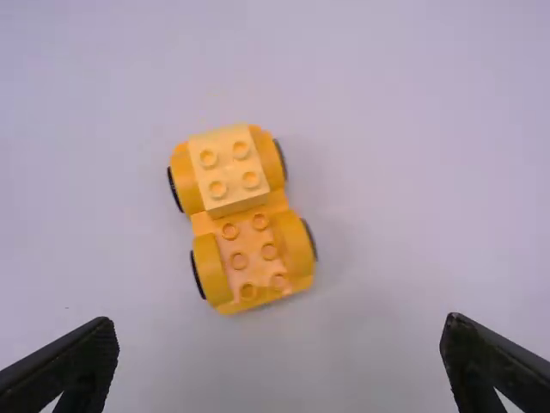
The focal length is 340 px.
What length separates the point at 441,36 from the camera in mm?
240

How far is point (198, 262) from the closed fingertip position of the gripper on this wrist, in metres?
0.073

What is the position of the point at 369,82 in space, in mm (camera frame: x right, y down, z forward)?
(63, -86, 225)

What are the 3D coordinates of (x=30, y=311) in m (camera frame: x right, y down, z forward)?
(-0.129, 0.053, 0.175)

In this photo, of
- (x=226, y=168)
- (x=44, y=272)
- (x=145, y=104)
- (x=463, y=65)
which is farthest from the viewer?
(x=463, y=65)

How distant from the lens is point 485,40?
24.1 cm

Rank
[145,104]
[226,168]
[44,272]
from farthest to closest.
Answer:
[145,104] → [44,272] → [226,168]

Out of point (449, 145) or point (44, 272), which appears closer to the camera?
point (44, 272)

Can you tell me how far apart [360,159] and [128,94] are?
5.96 inches

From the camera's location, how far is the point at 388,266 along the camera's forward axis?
0.193 metres

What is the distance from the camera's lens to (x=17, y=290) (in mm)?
177

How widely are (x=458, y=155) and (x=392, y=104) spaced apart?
5.4 cm

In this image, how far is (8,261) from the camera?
18.1 centimetres

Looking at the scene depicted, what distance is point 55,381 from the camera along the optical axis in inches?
2.76

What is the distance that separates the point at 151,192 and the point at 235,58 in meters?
0.105

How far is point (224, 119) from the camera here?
21.1cm

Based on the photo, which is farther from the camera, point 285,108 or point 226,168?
point 285,108

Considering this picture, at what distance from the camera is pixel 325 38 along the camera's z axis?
0.232 metres

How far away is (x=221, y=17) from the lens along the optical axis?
0.231 m

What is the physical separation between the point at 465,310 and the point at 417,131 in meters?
0.113

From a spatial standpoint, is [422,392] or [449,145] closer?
[422,392]

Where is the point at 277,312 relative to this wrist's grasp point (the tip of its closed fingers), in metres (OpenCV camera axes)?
(0.000, 0.021, 0.088)

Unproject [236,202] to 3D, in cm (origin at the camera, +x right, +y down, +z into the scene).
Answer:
(-1.8, -0.4, 15.8)

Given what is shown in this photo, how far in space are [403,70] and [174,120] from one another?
0.157 meters

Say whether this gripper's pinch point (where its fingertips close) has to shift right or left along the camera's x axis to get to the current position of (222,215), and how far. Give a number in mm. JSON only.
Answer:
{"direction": "left", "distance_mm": 27}

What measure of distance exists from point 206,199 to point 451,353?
0.368 feet

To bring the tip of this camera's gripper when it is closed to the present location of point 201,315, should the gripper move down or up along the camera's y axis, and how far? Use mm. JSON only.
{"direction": "down", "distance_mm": 21}
